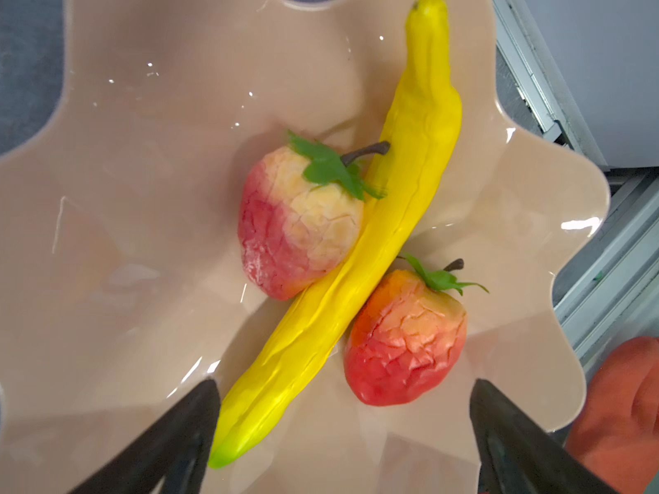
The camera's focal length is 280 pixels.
- Determine whether the banana at pixel (372, 239) is within 2.6cm of the end-effector fingertips. Return a boolean.
- false
- The orange-red glove at pixel (637, 406) — how far ahead of the fingertips along the approach axis? Round it.
- 8cm
- Report the tan plate at pixel (115, 171)'s offset above or below the gripper's aim line in the tool frame. Round it.
- up 6cm
- Which horizontal and vertical shift centers the end effector on the orange-red glove at pixel (637, 406)? Round it.
- right 24cm, down 12cm
- How far left or right of the fingertips is the tan plate at pixel (115, 171)? Round it.
- left 8cm
- Does the TCP fall short of the tan plate at pixel (115, 171) after 1.9cm along its heading? Return a boolean.
- true
